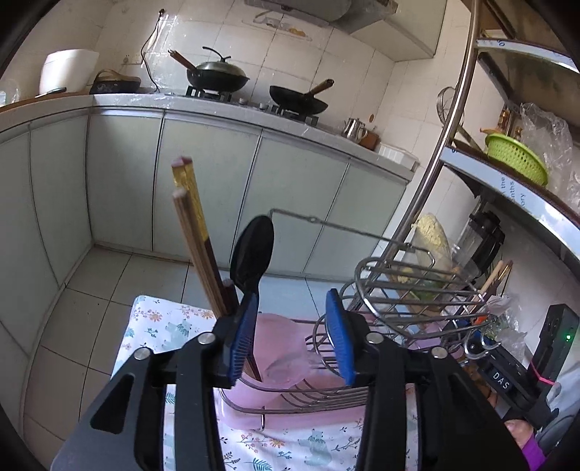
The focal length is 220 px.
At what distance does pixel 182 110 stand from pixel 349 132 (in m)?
0.886

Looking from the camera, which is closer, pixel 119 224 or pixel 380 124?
pixel 119 224

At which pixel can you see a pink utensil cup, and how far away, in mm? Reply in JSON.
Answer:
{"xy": [254, 384], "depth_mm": 122}

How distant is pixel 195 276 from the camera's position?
99.5 cm

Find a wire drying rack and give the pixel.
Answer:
(395,301)

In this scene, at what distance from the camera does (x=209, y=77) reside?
0.754 m

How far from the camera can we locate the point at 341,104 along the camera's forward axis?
1.246m

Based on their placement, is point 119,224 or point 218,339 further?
point 119,224

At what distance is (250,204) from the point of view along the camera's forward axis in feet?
3.038

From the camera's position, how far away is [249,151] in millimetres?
802

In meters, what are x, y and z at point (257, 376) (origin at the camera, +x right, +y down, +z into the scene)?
(-0.022, 0.090, 0.125)

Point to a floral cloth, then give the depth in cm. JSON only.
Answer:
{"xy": [152, 326], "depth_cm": 26.0}

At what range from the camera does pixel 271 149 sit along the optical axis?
0.817 metres

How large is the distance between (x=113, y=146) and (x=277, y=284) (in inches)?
40.85

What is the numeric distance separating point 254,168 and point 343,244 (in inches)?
23.85

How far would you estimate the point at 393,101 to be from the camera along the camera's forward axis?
1141 mm

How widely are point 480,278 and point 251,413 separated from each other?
730mm

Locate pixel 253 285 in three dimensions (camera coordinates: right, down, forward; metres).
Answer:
(-0.023, 0.030, 0.141)

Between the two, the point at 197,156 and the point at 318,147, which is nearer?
the point at 197,156

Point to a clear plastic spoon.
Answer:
(286, 362)

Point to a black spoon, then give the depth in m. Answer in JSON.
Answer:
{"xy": [252, 250], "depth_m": 0.131}

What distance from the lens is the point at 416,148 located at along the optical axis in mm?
979
